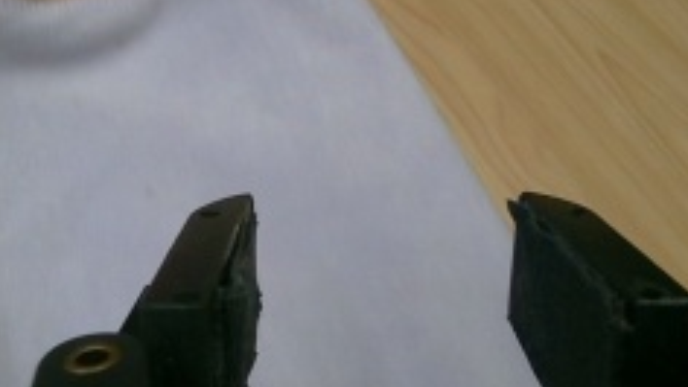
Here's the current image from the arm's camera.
Input: Point to the towel, then give the depth in cm.
Output: 77,184, 22.9 cm
Input: How far does the camera sit from the surface at 123,149 (cm)? Leave out the unit.
Output: 24.0
Input: What's the depth to the surface at 403,353 (cm)? Leave out the unit.
Output: 20.7
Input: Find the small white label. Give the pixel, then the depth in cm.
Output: Not in frame.
